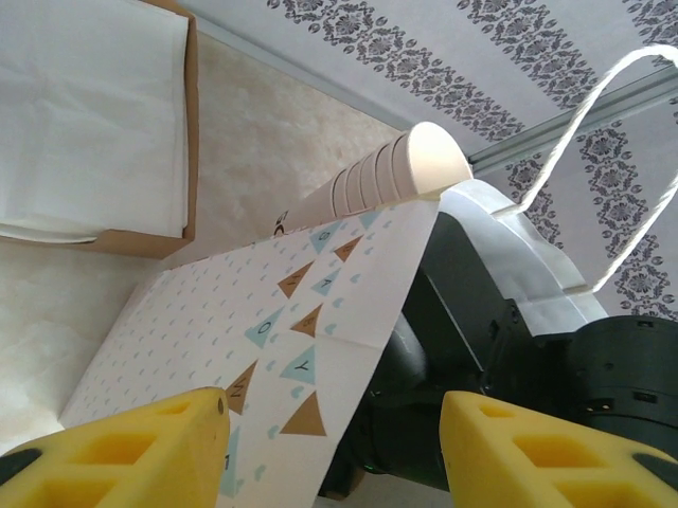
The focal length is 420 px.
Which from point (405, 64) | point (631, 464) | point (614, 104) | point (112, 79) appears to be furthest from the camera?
point (614, 104)

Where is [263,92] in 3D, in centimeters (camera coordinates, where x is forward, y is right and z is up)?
(47.2, -7.8, 18.8)

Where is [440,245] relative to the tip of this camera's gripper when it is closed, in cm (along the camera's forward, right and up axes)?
(5.1, 3.7, 3.9)

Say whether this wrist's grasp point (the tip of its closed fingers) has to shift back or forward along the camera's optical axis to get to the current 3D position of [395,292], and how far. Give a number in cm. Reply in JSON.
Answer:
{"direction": "forward", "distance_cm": 3.6}

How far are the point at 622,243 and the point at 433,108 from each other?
379mm

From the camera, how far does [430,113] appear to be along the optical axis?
0.70 metres

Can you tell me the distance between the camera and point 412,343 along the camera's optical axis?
0.15 metres

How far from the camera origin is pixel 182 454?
0.07m

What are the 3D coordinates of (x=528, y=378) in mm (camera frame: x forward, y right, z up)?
(165, 78, -48)

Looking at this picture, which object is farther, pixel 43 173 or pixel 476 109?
pixel 476 109

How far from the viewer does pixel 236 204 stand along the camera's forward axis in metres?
0.41

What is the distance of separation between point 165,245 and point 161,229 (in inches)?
0.59

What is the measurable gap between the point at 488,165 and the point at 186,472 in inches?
34.53

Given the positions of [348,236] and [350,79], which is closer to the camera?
[348,236]

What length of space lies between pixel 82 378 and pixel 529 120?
772 mm

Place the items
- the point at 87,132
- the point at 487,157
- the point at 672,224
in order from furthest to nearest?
the point at 487,157 → the point at 672,224 → the point at 87,132

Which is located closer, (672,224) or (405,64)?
(405,64)

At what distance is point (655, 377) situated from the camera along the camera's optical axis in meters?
0.13

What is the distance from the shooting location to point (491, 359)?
5.84 inches

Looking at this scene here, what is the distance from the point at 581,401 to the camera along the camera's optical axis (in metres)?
0.14

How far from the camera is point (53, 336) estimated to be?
281 mm

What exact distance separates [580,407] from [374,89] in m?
0.57

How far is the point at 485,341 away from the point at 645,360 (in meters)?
0.05

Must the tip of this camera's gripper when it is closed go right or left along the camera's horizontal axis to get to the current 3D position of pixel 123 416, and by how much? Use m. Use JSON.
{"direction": "left", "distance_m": 0.039}

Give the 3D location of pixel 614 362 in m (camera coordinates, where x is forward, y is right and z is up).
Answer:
(0.141, 0.097, -0.036)

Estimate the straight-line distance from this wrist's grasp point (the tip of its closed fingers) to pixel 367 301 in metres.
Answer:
0.04

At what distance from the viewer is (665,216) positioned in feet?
2.07
